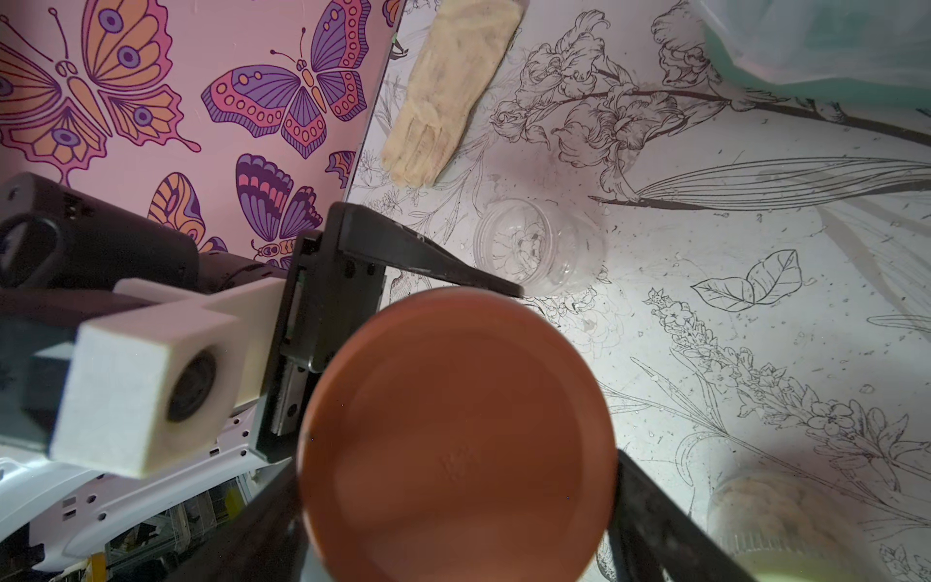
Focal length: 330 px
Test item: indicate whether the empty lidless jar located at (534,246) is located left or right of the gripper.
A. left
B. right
B

